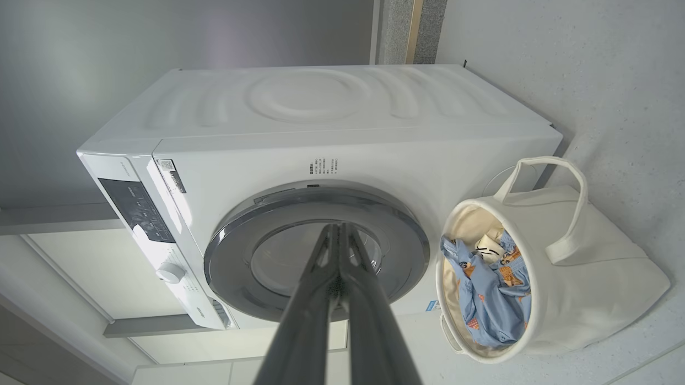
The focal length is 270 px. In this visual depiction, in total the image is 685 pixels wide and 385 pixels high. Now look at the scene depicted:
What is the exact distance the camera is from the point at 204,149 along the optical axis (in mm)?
418

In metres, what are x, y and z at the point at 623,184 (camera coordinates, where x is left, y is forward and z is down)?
(-0.436, 0.410, -0.013)

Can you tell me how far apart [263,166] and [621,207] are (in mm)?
570

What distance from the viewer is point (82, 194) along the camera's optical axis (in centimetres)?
133.4

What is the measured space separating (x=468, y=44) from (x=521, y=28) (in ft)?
0.70

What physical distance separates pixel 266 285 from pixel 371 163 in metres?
0.43

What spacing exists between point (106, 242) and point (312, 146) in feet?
4.81

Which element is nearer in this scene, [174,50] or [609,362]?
[609,362]

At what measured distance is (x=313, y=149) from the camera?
43.1 cm

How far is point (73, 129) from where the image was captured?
1171 millimetres

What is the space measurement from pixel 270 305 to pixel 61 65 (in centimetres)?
131.0

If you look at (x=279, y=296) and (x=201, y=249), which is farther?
(x=279, y=296)

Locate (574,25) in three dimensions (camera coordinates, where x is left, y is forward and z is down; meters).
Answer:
(-0.414, 0.467, -0.300)

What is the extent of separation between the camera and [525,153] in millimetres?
488

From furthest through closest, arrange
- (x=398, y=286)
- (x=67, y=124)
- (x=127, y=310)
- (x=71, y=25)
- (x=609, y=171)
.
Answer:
(x=127, y=310) > (x=67, y=124) > (x=71, y=25) > (x=398, y=286) > (x=609, y=171)

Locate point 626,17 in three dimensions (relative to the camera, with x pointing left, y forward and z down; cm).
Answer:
(-42.5, 38.1, -26.2)

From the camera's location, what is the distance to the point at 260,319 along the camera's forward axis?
0.71m

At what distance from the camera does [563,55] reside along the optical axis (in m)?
0.49

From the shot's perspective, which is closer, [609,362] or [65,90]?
[609,362]

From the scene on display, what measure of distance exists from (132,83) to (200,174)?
41.63 inches

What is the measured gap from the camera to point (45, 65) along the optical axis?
1.02 m

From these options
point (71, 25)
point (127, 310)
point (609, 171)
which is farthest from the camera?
point (127, 310)

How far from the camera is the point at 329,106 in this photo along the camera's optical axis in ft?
1.79
